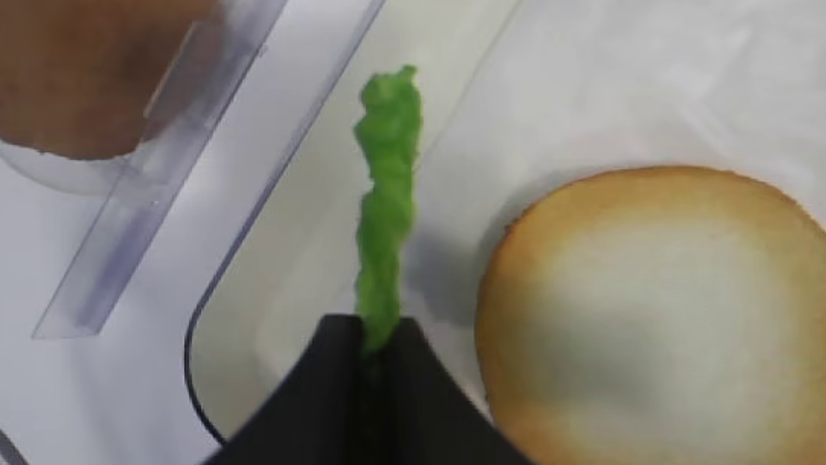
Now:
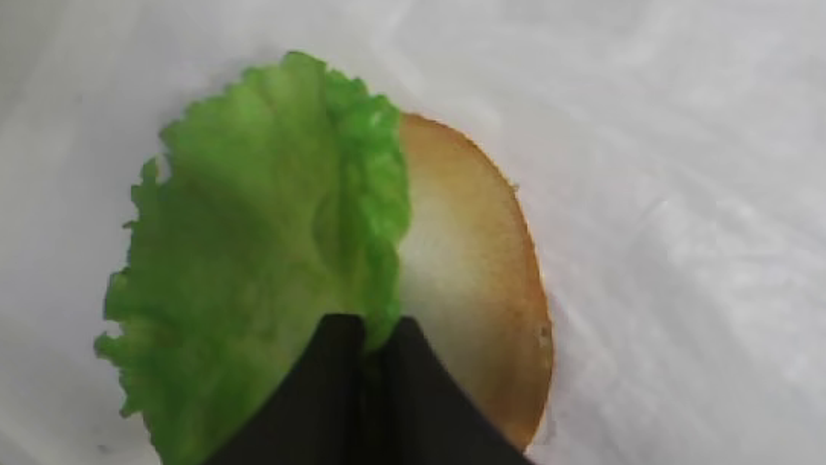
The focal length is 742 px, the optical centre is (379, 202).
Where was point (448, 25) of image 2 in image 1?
[758, 91]
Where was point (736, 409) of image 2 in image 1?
out of view
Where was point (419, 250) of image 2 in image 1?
[736, 294]
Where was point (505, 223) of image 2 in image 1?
[824, 273]
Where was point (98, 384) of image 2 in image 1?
hidden
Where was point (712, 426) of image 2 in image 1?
out of view
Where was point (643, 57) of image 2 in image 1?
out of view
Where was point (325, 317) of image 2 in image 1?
on the gripper
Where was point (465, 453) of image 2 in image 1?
on the gripper
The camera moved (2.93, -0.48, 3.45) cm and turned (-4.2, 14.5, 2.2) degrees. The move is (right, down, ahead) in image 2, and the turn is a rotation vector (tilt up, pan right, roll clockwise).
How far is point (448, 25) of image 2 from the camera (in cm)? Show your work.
Same point in image 1: (758, 91)
Lens distortion: small
With the camera's turn undone = (758, 91) rotated by (4.2, -14.5, -2.2) degrees = (543, 37)
Disparity in x = 543 - 448 = 95 px
Pixels from centre = 543 - 379 = 164 px
Depth = (focal length * move right - pixels from centre * move ahead) / disparity = (742 * 2.93 - 164 * 3.45) / 95 = (2174.06 - 565.8) / 95 = 1608.26 / 95 = 16.9 cm
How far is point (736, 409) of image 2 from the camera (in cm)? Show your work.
Same point in image 1: out of view, so can't triangulate
Estimated depth ≈ 16.6 cm
